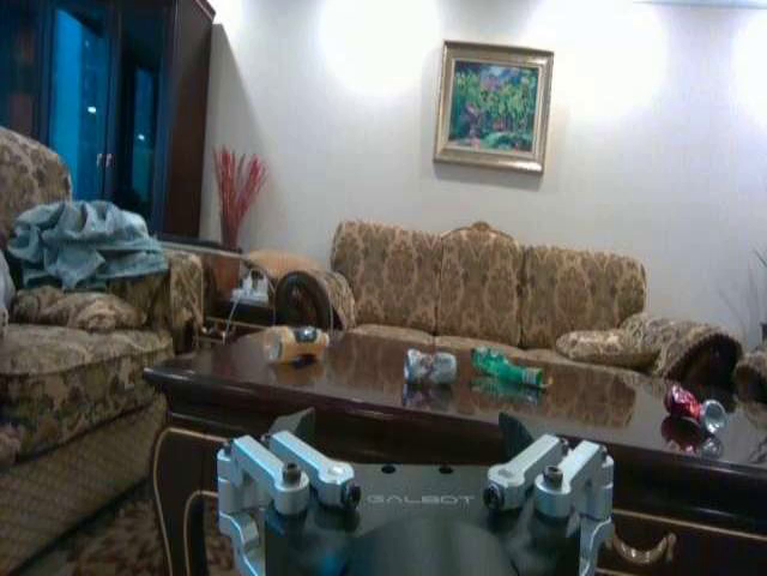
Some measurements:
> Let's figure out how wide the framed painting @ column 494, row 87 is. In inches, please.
31.1 inches.
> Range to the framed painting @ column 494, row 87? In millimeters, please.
2831 millimeters.
